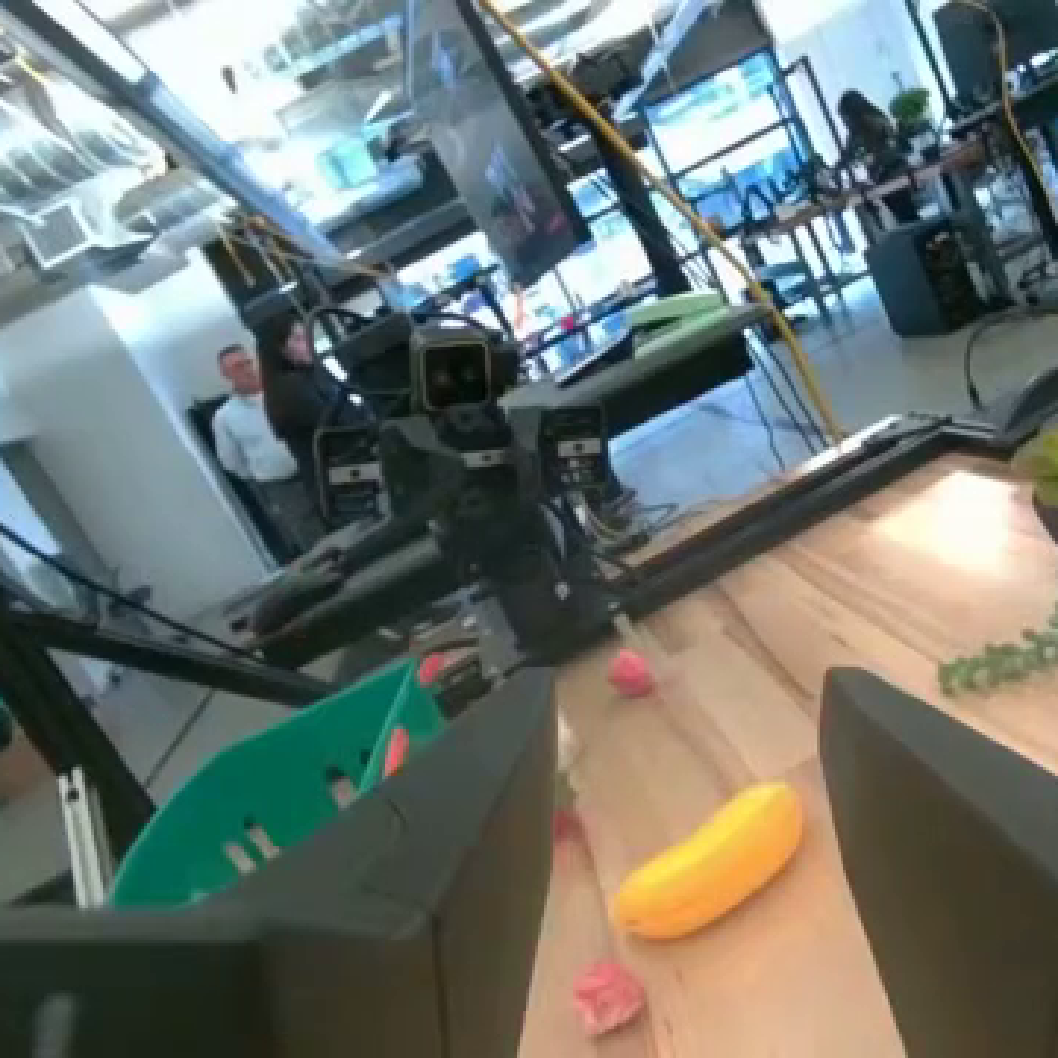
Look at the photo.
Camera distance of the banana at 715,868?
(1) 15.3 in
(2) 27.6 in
(1) 15.3 in
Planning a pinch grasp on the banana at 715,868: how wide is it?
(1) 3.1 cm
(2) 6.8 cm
(1) 3.1 cm
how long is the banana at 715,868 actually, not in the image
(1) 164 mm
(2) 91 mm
(2) 91 mm
